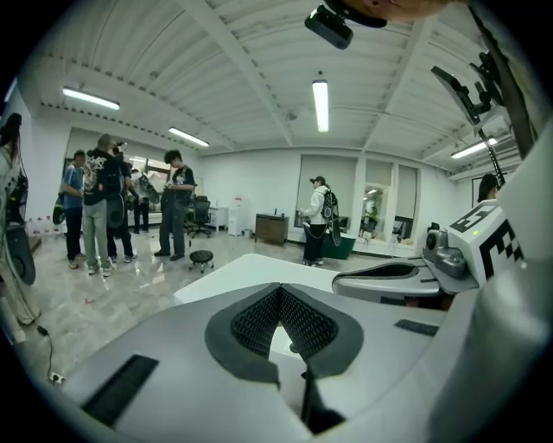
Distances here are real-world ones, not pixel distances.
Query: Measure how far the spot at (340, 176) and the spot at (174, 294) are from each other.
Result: 3.91 m
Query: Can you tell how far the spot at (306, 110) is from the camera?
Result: 1.91 m
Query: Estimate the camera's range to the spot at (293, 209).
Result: 3.67 m
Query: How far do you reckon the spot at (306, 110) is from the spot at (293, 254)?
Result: 2.87 m
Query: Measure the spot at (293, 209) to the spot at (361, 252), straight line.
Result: 2.20 m
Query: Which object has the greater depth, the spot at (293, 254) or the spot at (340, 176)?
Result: the spot at (340, 176)
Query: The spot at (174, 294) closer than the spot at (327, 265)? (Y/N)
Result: Y
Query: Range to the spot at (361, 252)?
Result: 3.11 m
